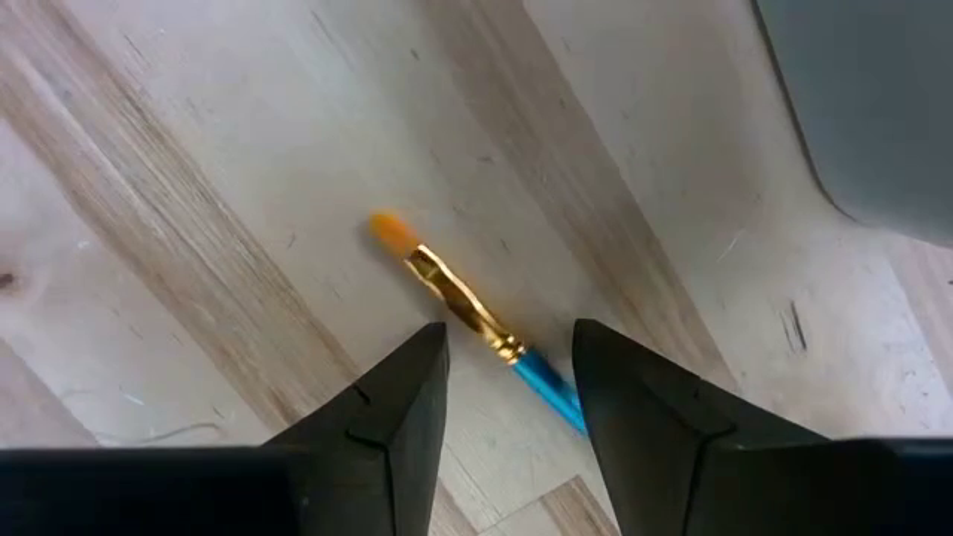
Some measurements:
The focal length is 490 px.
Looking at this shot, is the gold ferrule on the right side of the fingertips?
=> No.
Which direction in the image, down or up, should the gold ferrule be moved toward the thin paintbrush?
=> Down.
